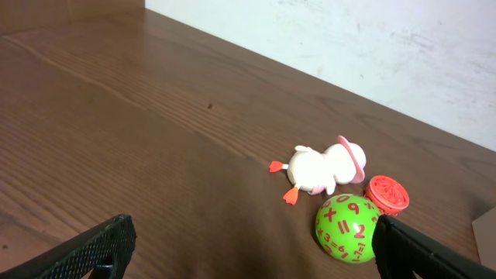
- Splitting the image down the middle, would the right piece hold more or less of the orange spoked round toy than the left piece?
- more
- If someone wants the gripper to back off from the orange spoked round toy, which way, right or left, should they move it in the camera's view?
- left
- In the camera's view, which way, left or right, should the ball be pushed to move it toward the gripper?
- left
